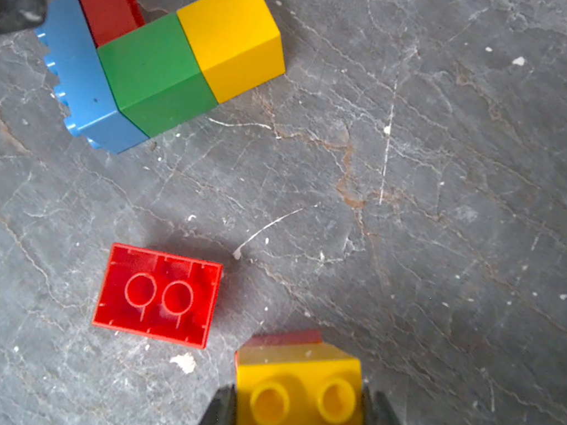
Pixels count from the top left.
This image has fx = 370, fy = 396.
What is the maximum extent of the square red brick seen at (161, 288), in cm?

4.6 cm

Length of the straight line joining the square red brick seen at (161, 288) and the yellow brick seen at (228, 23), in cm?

11.1 cm

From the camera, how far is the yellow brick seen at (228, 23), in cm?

16.6 cm

